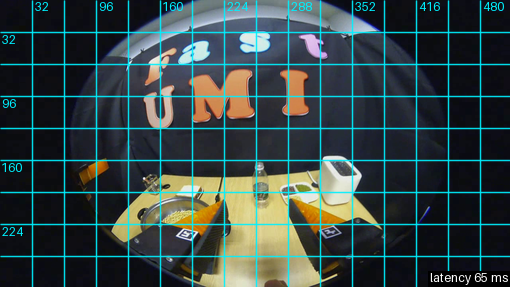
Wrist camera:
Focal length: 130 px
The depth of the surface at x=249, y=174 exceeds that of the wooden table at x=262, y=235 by 434 mm.
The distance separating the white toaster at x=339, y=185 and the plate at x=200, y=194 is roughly 574 mm.
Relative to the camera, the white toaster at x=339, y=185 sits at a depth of 352 mm.
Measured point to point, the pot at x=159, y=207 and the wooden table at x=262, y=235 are 381 mm apart.
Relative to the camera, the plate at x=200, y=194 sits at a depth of 519 mm.
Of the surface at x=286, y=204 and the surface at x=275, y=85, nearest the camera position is the surface at x=286, y=204.
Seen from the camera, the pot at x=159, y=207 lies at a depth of 312 mm.
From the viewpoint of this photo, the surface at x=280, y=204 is 457 mm away.
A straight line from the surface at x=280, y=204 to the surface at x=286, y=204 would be 30 mm long.
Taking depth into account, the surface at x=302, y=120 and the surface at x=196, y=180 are 703 mm apart.
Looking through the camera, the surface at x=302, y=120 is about 654 mm away.
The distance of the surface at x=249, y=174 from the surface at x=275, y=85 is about 584 mm.
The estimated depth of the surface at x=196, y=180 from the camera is 650 mm.
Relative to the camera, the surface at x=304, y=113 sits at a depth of 640 mm.
